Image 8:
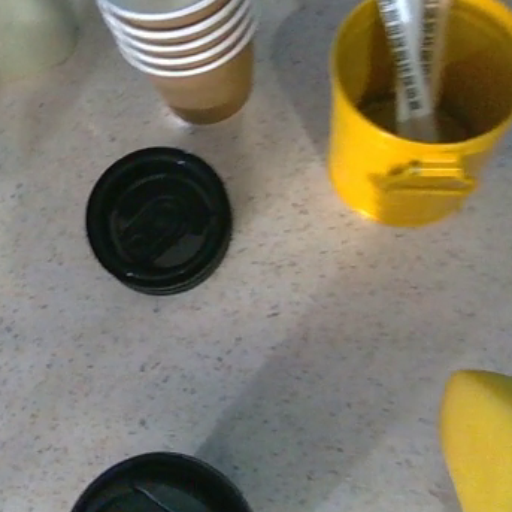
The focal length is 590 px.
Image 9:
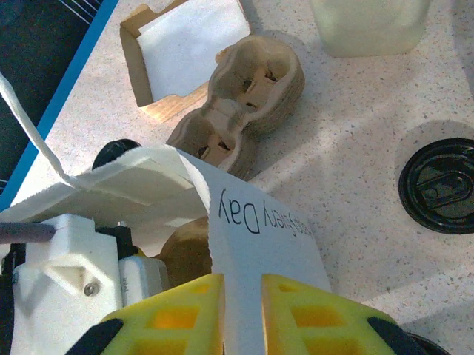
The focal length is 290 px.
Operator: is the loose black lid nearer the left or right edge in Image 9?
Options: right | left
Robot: right
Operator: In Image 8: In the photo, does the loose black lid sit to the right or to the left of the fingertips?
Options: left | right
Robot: left
